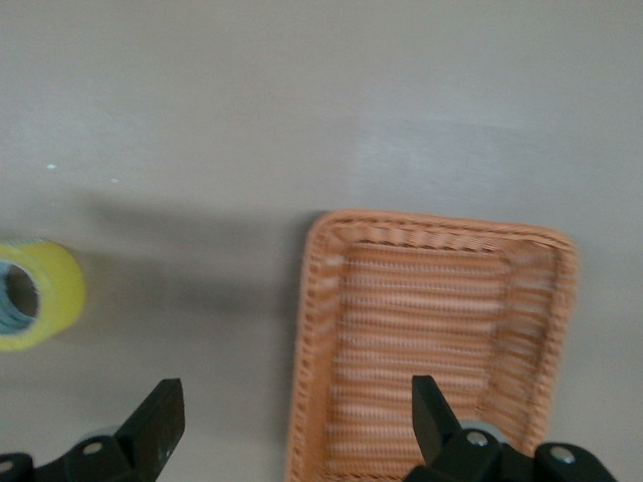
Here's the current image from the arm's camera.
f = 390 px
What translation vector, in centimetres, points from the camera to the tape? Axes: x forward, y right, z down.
(36.5, -26.8, 6.1)

